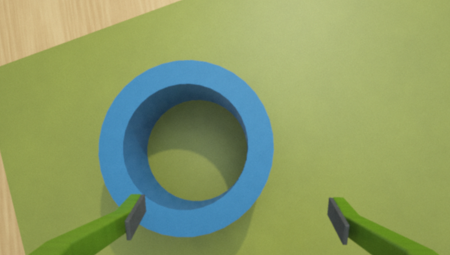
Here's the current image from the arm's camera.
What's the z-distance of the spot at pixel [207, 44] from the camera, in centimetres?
The depth is 24.3 centimetres.
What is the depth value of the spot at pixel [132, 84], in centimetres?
It's about 19.3 centimetres away.
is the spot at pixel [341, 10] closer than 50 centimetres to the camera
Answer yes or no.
yes
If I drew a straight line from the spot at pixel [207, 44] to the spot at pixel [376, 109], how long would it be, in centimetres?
approx 13.7 centimetres
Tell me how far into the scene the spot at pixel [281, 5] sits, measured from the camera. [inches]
About 9.6 inches.
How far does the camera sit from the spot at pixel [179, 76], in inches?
I'd say 7.5 inches.
